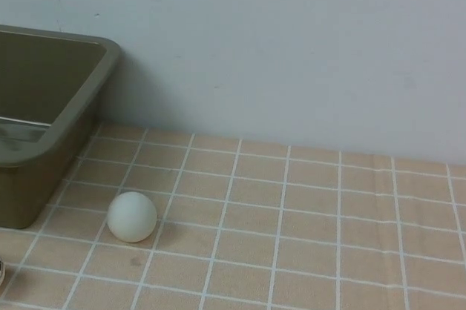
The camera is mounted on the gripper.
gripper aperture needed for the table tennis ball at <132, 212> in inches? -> Probably around 1.5 inches.
